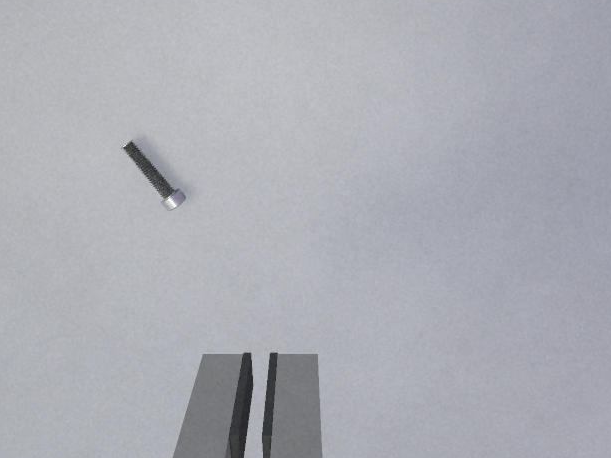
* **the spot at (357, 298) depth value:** 0.170 m
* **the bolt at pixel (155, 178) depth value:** 0.142 m
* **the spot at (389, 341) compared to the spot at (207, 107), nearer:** the spot at (207, 107)
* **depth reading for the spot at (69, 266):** 0.164 m
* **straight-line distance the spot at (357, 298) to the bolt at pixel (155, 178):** 0.085 m
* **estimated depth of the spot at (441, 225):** 0.155 m
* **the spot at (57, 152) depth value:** 0.144 m
